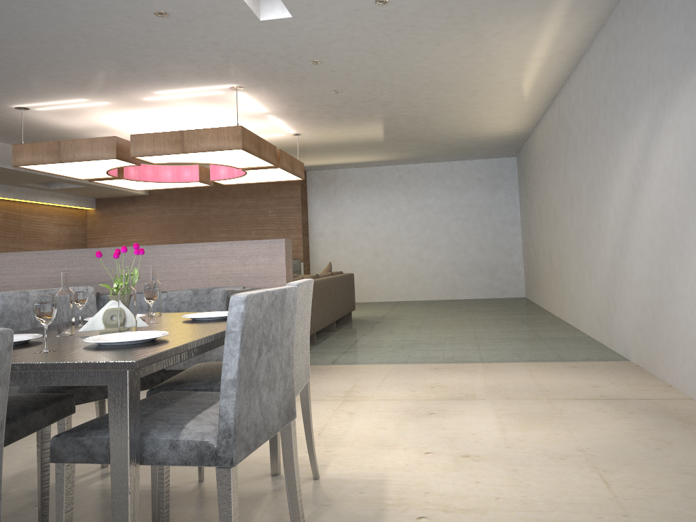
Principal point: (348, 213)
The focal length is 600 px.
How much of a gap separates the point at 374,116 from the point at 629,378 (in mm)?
4318

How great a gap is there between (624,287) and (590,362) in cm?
61

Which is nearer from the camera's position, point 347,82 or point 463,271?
point 347,82

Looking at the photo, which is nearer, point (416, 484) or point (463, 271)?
point (416, 484)

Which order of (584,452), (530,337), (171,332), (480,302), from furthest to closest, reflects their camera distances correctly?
(480,302)
(530,337)
(584,452)
(171,332)

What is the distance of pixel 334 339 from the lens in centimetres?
618

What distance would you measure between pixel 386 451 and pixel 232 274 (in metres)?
2.62

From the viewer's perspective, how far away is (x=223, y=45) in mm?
4614

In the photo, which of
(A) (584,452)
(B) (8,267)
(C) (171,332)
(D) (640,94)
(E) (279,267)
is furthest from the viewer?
(B) (8,267)

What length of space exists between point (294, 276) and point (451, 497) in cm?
407

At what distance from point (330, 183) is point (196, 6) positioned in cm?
749

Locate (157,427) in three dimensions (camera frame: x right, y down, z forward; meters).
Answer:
(-0.45, 0.50, 1.41)

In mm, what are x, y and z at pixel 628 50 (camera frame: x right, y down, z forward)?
(1865, -1085, 3998)

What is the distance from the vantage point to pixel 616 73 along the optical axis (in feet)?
14.1

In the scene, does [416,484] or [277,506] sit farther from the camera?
[416,484]

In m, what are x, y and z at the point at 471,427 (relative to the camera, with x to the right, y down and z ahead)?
(0.59, 1.02, 2.86)

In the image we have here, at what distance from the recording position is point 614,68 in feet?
14.2

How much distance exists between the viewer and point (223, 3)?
3877mm

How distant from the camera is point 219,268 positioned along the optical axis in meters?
4.91

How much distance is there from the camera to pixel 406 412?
318 centimetres

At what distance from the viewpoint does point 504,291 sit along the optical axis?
420 inches

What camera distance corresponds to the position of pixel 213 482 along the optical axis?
2295mm

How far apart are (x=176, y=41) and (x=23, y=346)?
3.37 m
